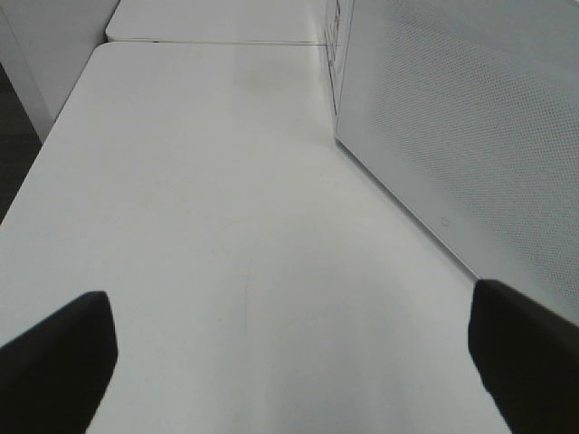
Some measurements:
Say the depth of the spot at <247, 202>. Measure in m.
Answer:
It's 0.485m away.
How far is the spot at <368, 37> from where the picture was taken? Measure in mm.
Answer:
Depth: 420mm.
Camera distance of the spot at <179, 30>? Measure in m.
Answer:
Looks like 0.726m.
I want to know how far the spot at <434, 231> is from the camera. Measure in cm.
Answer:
About 45.1cm from the camera.
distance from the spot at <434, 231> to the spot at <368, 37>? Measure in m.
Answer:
roughly 0.200m
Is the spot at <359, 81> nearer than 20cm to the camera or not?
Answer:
No
